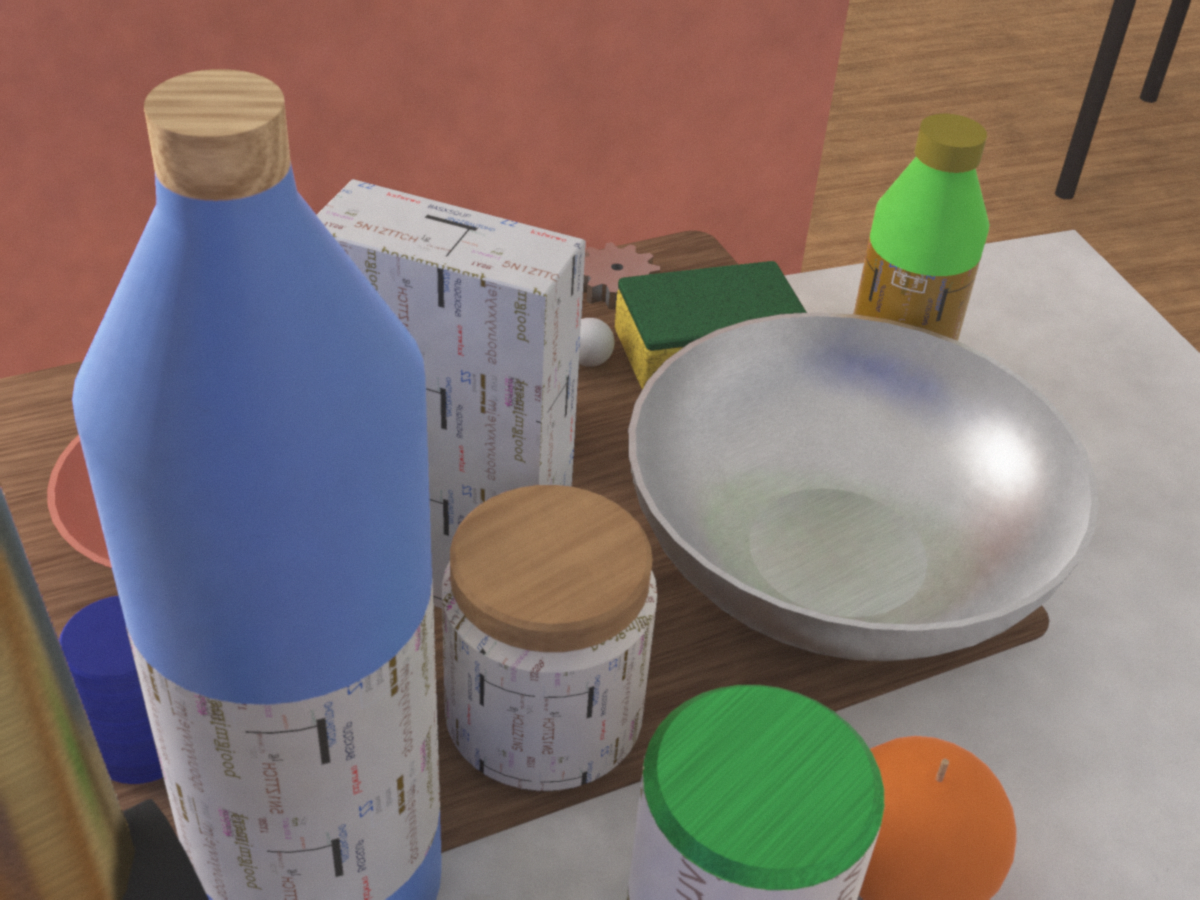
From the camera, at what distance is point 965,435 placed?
68.2 centimetres

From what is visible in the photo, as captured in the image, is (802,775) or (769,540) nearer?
(802,775)

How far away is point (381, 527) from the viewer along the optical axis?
0.369 m

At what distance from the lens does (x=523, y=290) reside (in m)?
0.495

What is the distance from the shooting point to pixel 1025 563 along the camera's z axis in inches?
24.70

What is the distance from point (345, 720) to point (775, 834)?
0.129 metres

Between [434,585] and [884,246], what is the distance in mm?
262

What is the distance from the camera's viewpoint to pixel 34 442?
68.7 cm

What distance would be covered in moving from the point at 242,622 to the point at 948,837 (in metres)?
0.257

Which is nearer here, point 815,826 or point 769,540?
point 815,826

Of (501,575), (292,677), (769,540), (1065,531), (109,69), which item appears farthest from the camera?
(109,69)

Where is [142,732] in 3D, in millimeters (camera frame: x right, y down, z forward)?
(-168, 104, 530)

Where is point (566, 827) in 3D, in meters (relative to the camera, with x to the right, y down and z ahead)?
(-0.013, 0.143, 0.548)

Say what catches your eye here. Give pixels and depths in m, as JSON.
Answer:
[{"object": "bowl", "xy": [860, 484], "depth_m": 0.689}, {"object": "gear", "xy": [612, 270], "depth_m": 0.798}]

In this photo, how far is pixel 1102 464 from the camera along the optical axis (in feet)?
2.365

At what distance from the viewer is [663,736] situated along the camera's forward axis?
1.466 ft

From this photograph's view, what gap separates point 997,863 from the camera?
496 mm

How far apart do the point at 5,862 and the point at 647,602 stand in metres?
0.259
